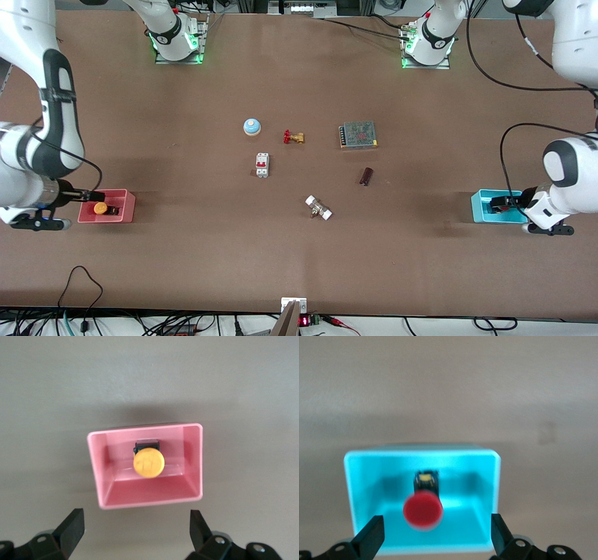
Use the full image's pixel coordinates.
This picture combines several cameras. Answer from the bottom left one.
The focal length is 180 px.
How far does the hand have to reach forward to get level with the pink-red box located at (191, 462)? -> Looks like 12.1 cm.
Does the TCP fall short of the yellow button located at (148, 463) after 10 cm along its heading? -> no
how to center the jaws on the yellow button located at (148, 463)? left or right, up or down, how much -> Jog 0.9 cm to the right and 3.4 cm up.
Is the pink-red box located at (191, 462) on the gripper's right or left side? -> It's right for the pink-red box located at (191, 462).
